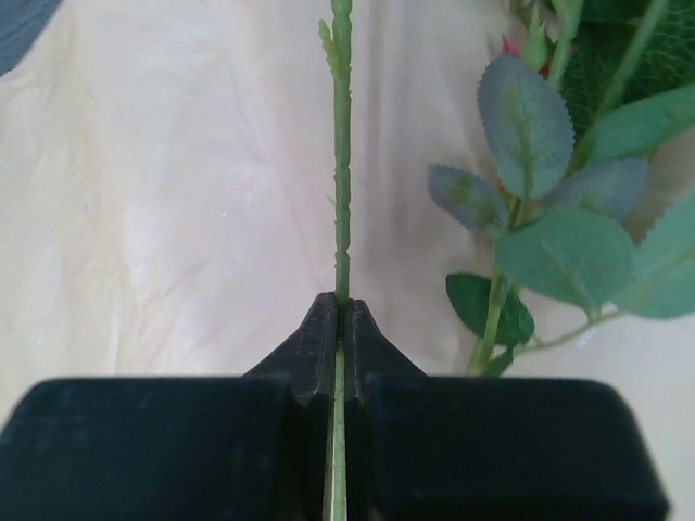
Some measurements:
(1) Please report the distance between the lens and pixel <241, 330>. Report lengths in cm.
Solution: 18.2
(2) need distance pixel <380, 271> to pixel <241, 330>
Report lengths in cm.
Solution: 6.9
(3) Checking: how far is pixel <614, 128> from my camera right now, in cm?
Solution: 9.6
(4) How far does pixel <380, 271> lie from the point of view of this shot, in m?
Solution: 0.156
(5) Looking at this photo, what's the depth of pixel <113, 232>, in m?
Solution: 0.195
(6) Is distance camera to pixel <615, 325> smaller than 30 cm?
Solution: yes
